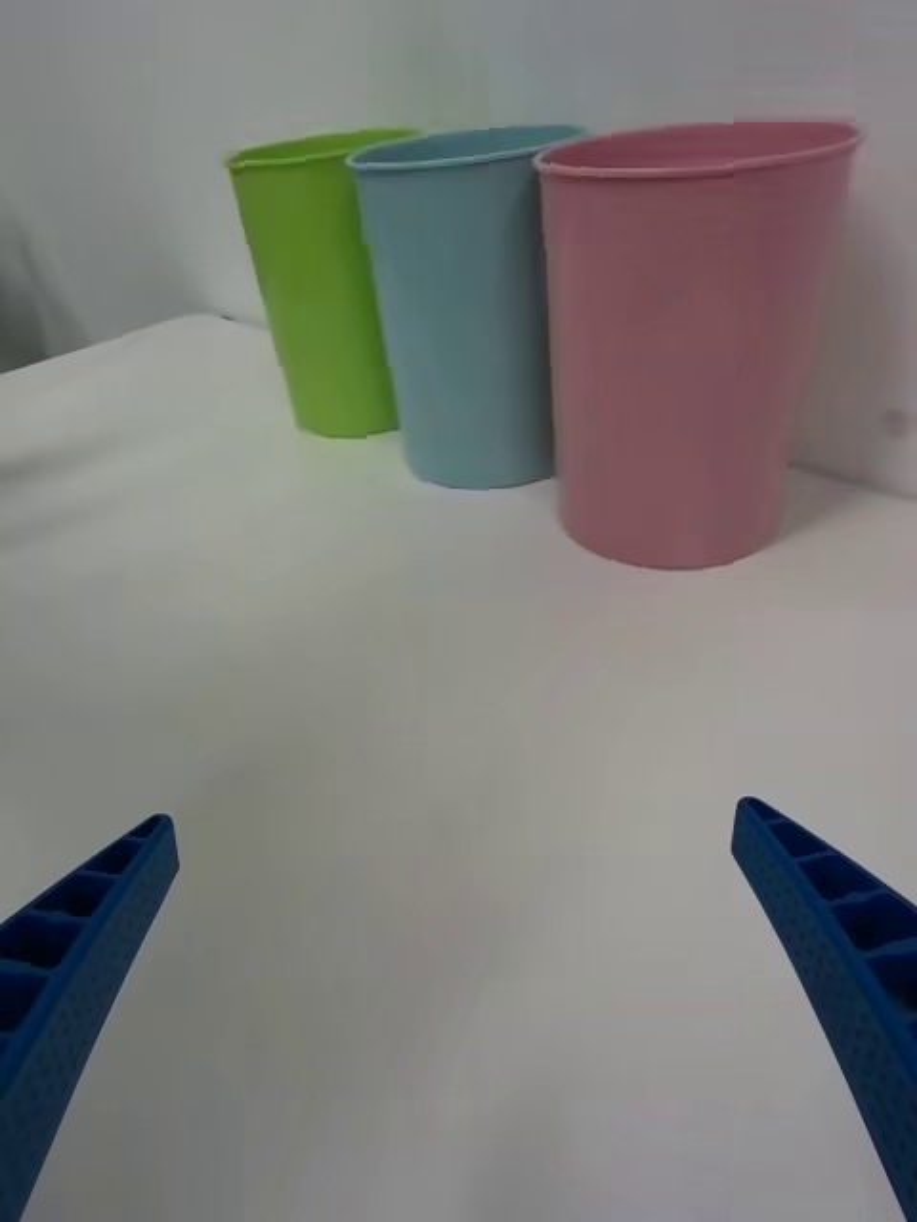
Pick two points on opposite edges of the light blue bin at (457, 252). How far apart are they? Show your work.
True size ≈ 26.6 cm
Edges: (462, 133), (502, 486)
Size in the image = sqrt((502 - 462)^2 + (486 - 133)^2) = 355 px
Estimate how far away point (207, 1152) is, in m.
0.243
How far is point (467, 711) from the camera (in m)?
0.390
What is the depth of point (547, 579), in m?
0.474
